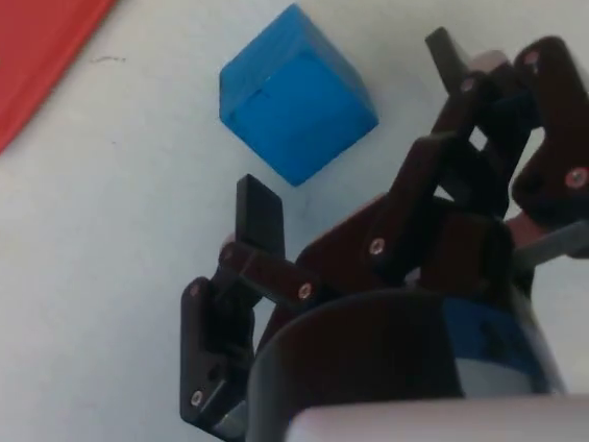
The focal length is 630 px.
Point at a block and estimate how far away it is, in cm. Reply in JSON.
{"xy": [295, 102], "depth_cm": 25.8}
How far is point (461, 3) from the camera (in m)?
0.29
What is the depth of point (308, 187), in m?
0.34
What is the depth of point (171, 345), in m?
0.41
